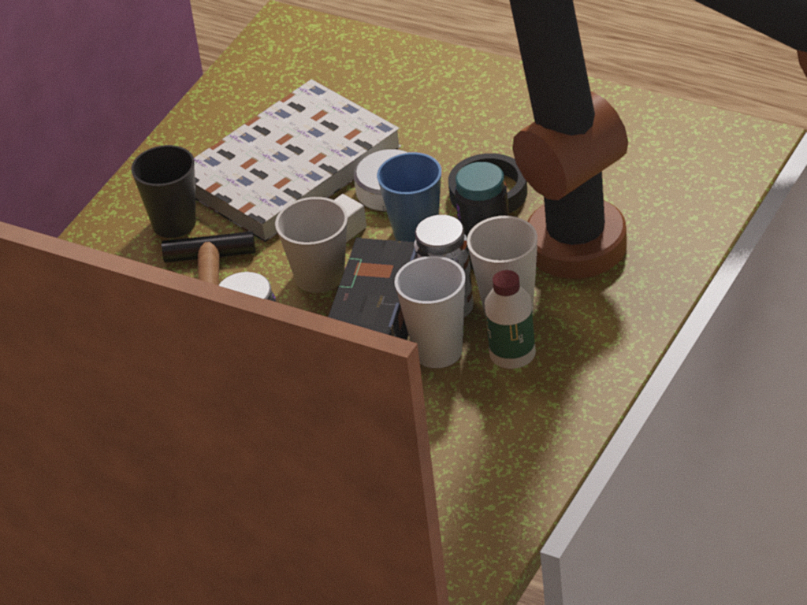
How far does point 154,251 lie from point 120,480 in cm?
59.2

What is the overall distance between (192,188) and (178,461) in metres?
0.664

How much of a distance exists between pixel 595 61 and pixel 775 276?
196.7 cm

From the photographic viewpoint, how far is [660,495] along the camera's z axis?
280.4 centimetres

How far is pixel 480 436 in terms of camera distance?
303.9 centimetres

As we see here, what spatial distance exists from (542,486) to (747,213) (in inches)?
19.79

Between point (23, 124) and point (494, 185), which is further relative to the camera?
point (23, 124)

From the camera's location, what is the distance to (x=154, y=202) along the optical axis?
10.813 feet

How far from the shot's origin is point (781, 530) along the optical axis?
326.2cm

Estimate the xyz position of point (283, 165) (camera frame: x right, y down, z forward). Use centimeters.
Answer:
(-14.8, -16.9, 337.7)

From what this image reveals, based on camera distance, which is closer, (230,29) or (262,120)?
(262,120)

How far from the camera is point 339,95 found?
11.390 feet

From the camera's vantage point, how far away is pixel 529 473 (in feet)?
9.804

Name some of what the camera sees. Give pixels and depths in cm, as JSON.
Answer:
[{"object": "cup", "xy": [503, 252], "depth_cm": 316.5}]

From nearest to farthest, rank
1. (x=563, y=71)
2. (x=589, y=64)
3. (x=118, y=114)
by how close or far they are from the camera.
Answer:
(x=563, y=71), (x=118, y=114), (x=589, y=64)

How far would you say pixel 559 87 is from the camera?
10.070 feet

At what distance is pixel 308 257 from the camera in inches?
125.69

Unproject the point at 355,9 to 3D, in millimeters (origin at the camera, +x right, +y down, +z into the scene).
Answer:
(-90, -545, 5083)
